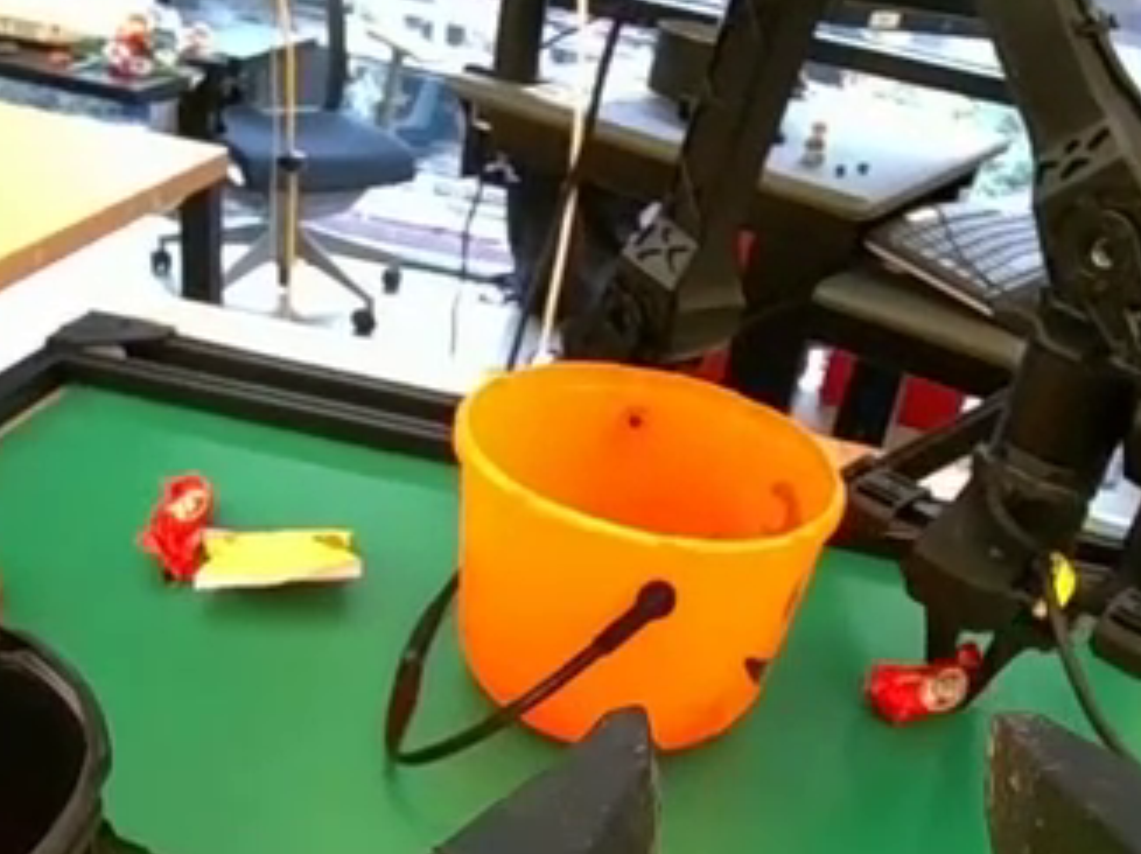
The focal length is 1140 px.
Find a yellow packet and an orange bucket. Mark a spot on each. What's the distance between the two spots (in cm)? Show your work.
Yellow packet: at (260, 558), depth ≈ 57.8 cm
Orange bucket: at (642, 484), depth ≈ 62.0 cm
Gap in the image plane ≈ 19.8 cm
Depth gap = 62.0 − 57.8 = 4.2 cm
Straight-line distance = √(gap in the image plane² + depth gap²) = √(19.8² + 4.2²) = 20.2 cm
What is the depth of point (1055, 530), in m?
0.542
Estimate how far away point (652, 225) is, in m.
0.669
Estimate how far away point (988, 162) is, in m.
1.357
